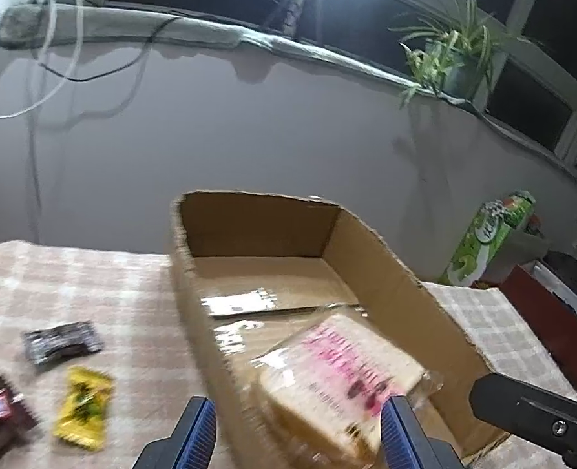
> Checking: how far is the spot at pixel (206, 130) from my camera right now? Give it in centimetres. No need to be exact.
roughly 66 centimetres
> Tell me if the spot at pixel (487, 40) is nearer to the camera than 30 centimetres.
no
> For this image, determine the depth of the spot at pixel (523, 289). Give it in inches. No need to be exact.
roughly 29 inches
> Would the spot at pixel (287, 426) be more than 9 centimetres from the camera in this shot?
yes
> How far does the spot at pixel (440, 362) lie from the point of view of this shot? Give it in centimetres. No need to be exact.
roughly 26 centimetres
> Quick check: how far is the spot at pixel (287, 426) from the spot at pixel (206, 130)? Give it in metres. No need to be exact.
roughly 0.57 metres
